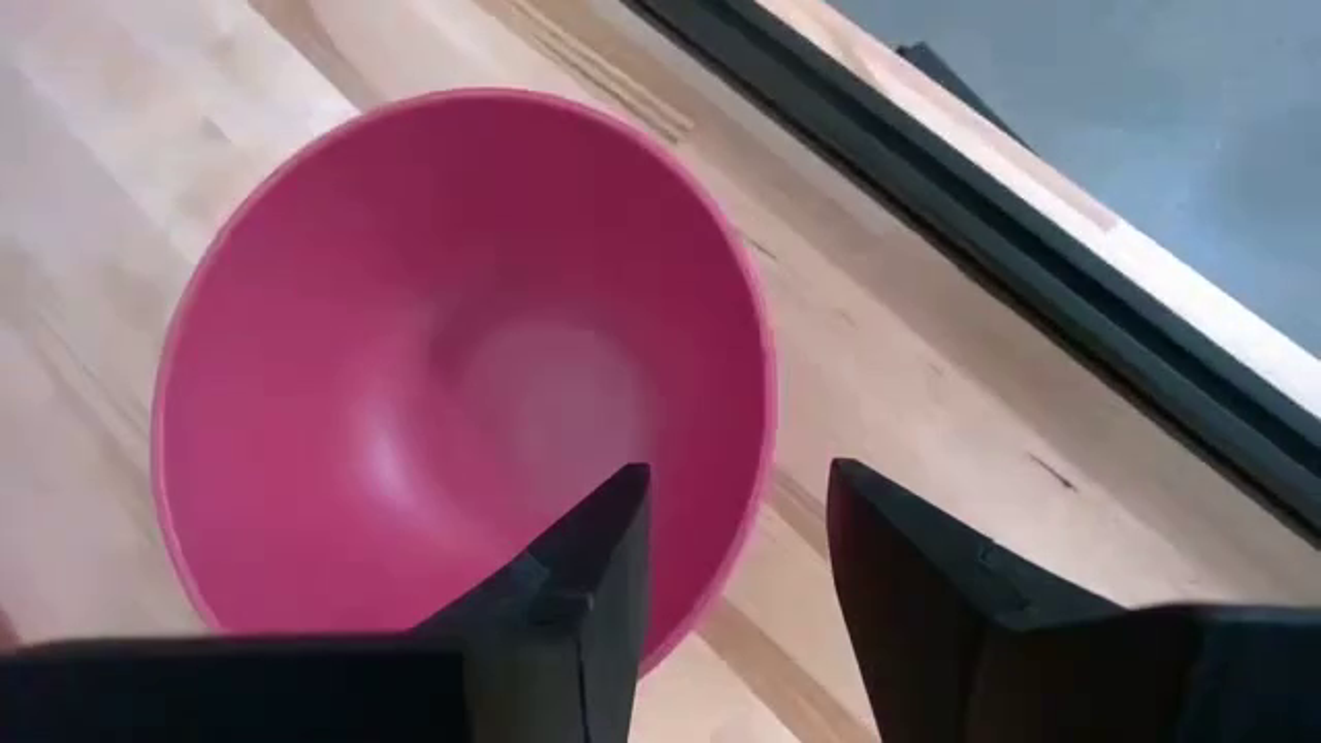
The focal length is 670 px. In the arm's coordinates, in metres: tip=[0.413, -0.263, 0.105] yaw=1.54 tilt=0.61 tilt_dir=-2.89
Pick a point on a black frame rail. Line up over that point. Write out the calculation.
Black frame rail: pixel (1245, 426)
Spot straight below the gripper: (752, 496)
Error right in the picture: about 0.128 m
Error up in the picture: about 0.020 m
Picture right, in the arm's axes = (cos(yaw), sin(yaw)) = (cos(1.54), sin(1.54)) = (0.031, 1.000)
Picture up, in the arm's axes = (-sin(yaw), cos(yaw)) = (-1.000, 0.031)
Move = error right * picture right + error up * picture up = 0.128 * (0.031, 1.000) + 0.020 * (-1.000, 0.031) = (-0.016, 0.129) m
Goal = tip + move = (0.413, -0.263) + (-0.016, 0.129) = (0.397, -0.134) m
Distance to move = sqrt((-0.016)^2 + 0.129^2) = 0.130 m
Lined up before moving (within 0.02 m)? 0.130 >= 0.02, so no
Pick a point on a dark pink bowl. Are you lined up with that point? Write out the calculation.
Dark pink bowl: pixel (469, 329)
Spot straight below the gripper: (752, 496)
Error right in the picture: about -0.091 m
Error up in the picture: about 0.054 m
Picture right, in the arm's axes = (cos(yaw), sin(yaw)) = (cos(1.54), sin(1.54)) = (0.031, 1.000)
Picture up, in the arm's axes = (-sin(yaw), cos(yaw)) = (-1.000, 0.031)
Move = error right * picture right + error up * picture up = -0.091 * (0.031, 1.000) + 0.054 * (-1.000, 0.031) = (-0.057, -0.089) m
Goal = tip + move = (0.413, -0.263) + (-0.057, -0.089) = (0.356, -0.352) m
Distance to move = sqrt((-0.057)^2 + (-0.089)^2) = 0.106 m
Lined up (within 0.02 m)? 0.106 >= 0.02, so no
